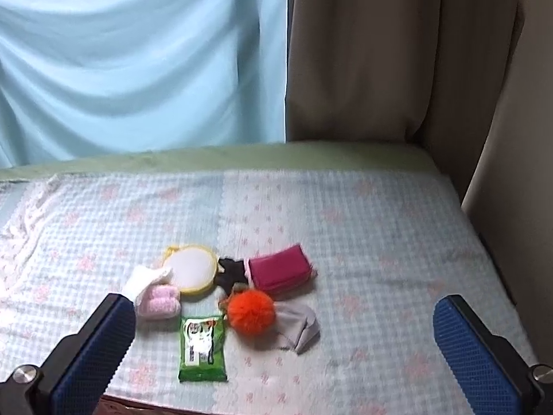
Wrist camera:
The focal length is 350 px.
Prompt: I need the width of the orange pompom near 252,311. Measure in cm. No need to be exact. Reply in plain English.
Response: From the image, the width of the orange pompom near 252,311 is estimated at 7 centimetres.

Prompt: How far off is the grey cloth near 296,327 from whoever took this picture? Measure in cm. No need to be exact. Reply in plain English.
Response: The z-distance from the camera to the grey cloth near 296,327 is 53 centimetres.

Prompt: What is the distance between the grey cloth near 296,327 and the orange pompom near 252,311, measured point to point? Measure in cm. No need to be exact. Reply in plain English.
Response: The estimated distance from the orange pompom near 252,311 to the grey cloth near 296,327 is 8 centimetres.

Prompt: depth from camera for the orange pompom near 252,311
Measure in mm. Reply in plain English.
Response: The camera is separated from the orange pompom near 252,311 by 502 millimetres.

